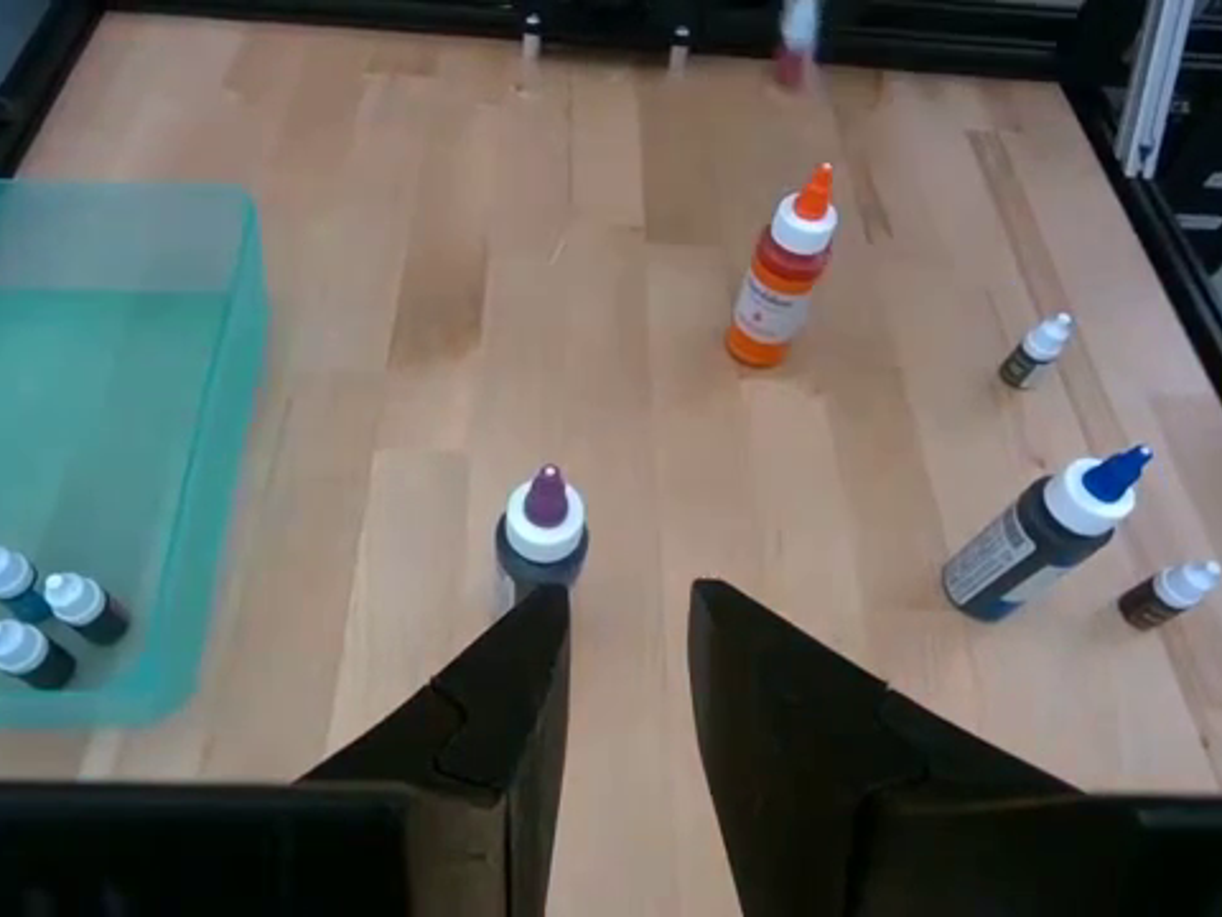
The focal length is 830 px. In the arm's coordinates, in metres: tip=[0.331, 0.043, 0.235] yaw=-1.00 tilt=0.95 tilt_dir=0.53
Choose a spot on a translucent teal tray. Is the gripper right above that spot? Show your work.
Translucent teal tray: pixel (6, 368)
Going straight down, the gripper lands at: (544, 881)
Offset right in the image ~ -0.277 m
Offset up in the image ~ 0.230 m
Image right, in the arm's axes = (cos(yaw), sin(yaw)) = (cos(-1.00), sin(-1.00)) = (0.540, -0.841)
Image up, in the arm's axes = (-sin(yaw), cos(yaw)) = (0.841, 0.540)
Move = offset right * image right + offset up * image up = -0.277 * (0.540, -0.841) + 0.230 * (0.841, 0.540) = (0.044, 0.357) m
Target = tip + move = (0.331, 0.043) + (0.044, 0.357) = (0.375, 0.400) m
Length of the move = sqrt(0.044**2 + 0.357**2) = 0.360 m
Lined up (within 0.02 m)? 0.360 >= 0.02, so no
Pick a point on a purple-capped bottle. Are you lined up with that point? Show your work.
Purple-capped bottle: pixel (543, 518)
Going straight down, the gripper lands at: (544, 881)
Offset right in the image ~ -0.006 m
Offset up in the image ~ 0.098 m
Image right, in the arm's axes = (cos(yaw), sin(yaw)) = (cos(-1.00), sin(-1.00)) = (0.540, -0.841)
Image up, in the arm's axes = (-sin(yaw), cos(yaw)) = (0.841, 0.540)
Move = offset right * image right + offset up * image up = -0.006 * (0.540, -0.841) + 0.098 * (0.841, 0.540) = (0.079, 0.058) m
Target = tip + move = (0.331, 0.043) + (0.079, 0.058) = (0.410, 0.101) m
Length of the move = sqrt(0.079**2 + 0.058**2) = 0.098 m
Lined up (within 0.02 m)? 0.098 >= 0.02, so no
